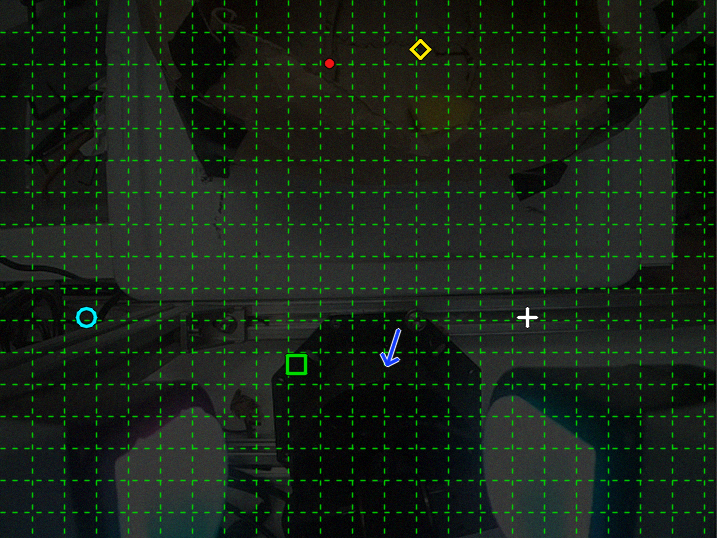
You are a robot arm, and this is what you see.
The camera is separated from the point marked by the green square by 28 centimeters.
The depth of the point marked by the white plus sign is 29 centimeters.
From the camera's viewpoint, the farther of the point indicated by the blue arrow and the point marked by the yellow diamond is the point marked by the yellow diamond.
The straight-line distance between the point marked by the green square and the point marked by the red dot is 23 centimeters.
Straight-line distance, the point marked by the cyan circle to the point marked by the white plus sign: 36 centimeters.
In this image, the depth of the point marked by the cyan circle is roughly 30 centimeters.
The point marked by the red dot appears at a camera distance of 27 centimeters.
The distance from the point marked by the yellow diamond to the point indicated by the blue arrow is 24 centimeters.
